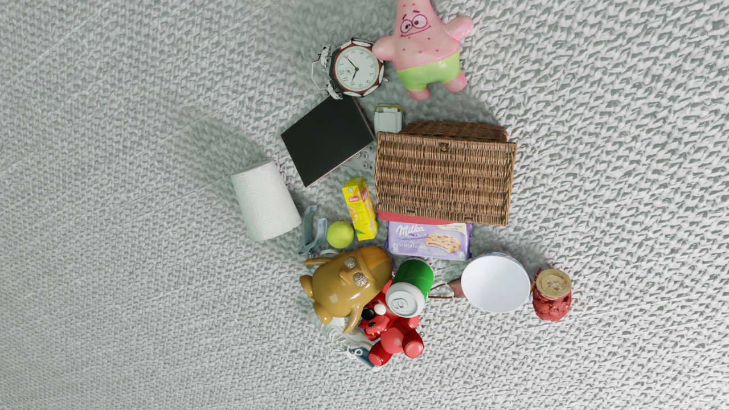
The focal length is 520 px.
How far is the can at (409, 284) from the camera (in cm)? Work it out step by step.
Endpoints: (423, 261), (396, 315)
True size ≈ 13.8 cm
Size in the image = √((423 - 396)² + (315 - 261)²) = 60 px
Distance from the camera = focal length × true size / size in the image = 520 × 13.8 / 60 = 119.6 cm
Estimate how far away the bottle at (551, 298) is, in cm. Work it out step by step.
Endpoints: (551, 268), (551, 321)
True size ≈ 11.3 cm
Size in the image = 321 - 268 = 53 px
Distance from the camera = focal length × true size / size in the image = 520 × 11.3 / 53 = 110.9 cm
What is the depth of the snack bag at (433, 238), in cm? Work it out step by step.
Endpoints: (386, 239), (469, 243)
True size ≈ 18.7 cm
Size in the image = √((469 - 386)² + (243 - 239)²) = 83 px
Distance from the camera = focal length × true size / size in the image = 520 × 18.7 / 83 = 117.2 cm
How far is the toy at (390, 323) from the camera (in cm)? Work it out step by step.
Endpoints: (383, 288), (399, 352)
True size ≈ 16.3 cm
Size in the image = √((399 - 383)² + (352 - 288)²) = 66 px
Distance from the camera = focal length × true size / size in the image = 520 × 16.3 / 66 = 128.4 cm
